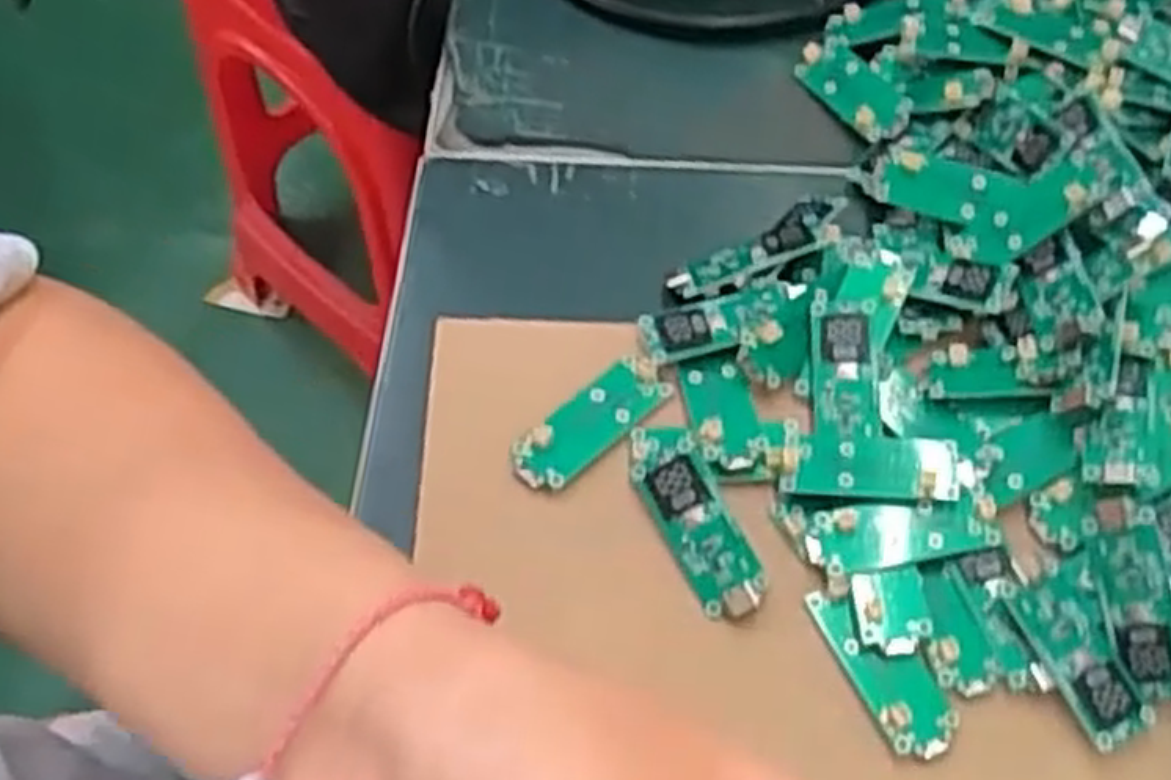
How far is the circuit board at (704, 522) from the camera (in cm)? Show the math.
Edge pixels: (643, 429), (748, 616)
Real size ≈ 5.8 cm
Apparent size = √((748 − 643)² + (616 − 429)²) = 214 px
Focal length ≈ 1200 px
Depth = focal length × real size ÷ apparent size = 1200 × 5.8 ÷ 214 = 32.5 cm
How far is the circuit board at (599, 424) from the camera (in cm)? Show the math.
Edge pixels: (521, 483), (653, 370)
Real size ≈ 4.9 cm
Apparent size = √((653 − 521)² + (483 − 370)²) = 174 px
Depth = focal length × real size ÷ apparent size = 1200 × 4.9 ÷ 174 = 33.8 cm
